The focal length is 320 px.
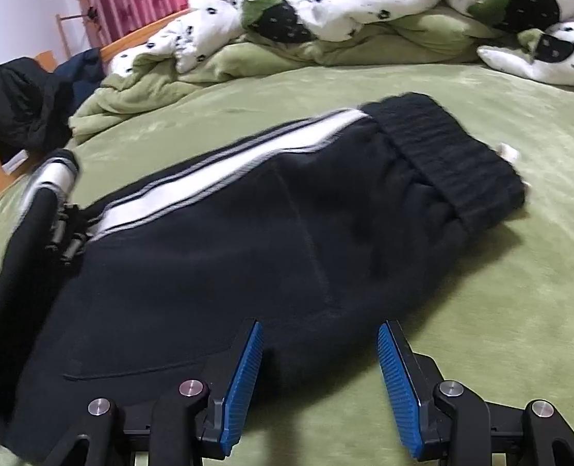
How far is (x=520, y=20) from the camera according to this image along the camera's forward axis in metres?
0.392

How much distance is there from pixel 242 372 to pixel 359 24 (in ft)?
2.232

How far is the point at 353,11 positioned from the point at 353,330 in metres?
0.606

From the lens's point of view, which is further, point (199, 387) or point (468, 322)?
point (468, 322)

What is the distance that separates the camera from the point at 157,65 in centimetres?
71.9

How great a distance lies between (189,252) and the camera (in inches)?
8.60

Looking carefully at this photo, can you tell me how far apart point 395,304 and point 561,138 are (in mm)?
303

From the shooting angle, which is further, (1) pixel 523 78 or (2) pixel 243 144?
(1) pixel 523 78

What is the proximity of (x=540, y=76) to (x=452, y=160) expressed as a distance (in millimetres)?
498

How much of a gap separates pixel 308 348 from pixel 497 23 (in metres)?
0.696

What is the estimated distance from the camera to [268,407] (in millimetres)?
135

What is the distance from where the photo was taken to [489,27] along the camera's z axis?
456 mm

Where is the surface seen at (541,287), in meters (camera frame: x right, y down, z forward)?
(0.139, 0.029, 0.132)

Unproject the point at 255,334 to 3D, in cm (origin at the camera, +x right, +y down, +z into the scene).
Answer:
(-1.1, 3.5, 10.8)

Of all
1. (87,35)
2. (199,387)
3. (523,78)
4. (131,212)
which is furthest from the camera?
(87,35)

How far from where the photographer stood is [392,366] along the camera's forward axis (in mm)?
95

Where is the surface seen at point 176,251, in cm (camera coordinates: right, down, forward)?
(-8.0, 1.3, 22.2)

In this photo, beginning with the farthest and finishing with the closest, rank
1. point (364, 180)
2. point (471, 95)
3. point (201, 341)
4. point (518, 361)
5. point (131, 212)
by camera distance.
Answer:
point (471, 95), point (131, 212), point (364, 180), point (201, 341), point (518, 361)

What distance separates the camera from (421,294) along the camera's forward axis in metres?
0.138

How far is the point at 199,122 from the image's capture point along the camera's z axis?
1.671ft

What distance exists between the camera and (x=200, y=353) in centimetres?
15.3

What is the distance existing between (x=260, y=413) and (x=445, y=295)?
0.112m

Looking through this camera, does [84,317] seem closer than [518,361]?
No
